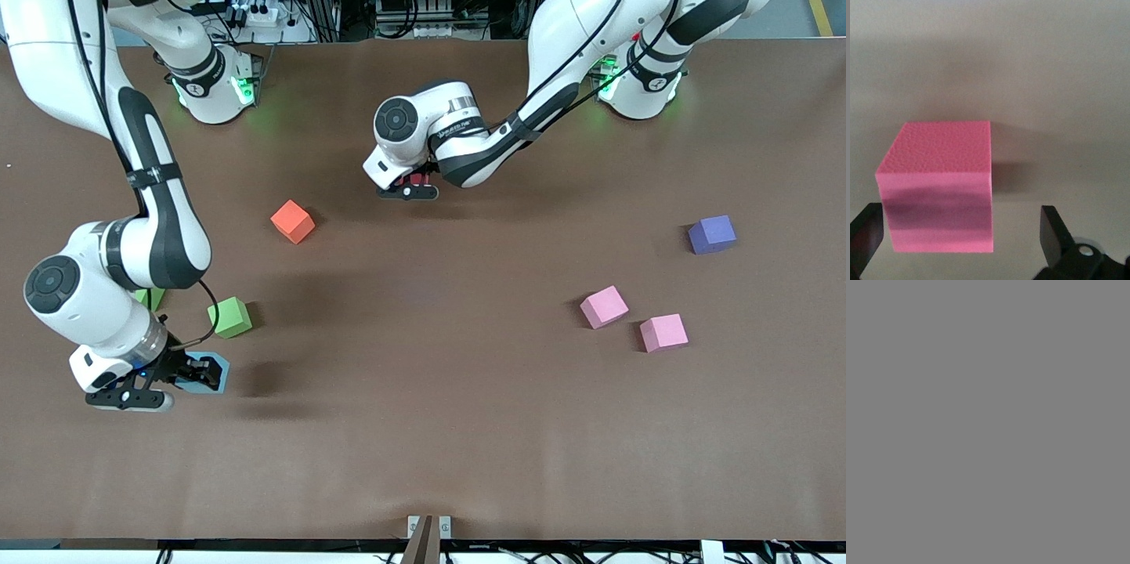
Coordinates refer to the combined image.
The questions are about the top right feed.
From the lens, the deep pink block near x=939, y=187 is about 5in away.
